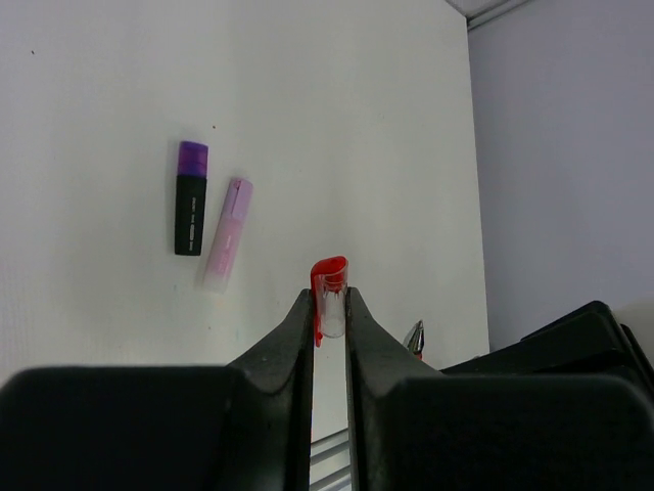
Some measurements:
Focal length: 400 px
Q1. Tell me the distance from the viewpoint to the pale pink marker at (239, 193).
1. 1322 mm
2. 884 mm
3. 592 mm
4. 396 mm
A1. 4

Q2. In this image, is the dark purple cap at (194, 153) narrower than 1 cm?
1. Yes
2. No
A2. 2

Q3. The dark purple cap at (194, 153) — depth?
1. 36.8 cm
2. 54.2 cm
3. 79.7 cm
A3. 1

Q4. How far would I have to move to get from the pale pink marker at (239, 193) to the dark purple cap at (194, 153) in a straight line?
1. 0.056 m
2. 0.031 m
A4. 1

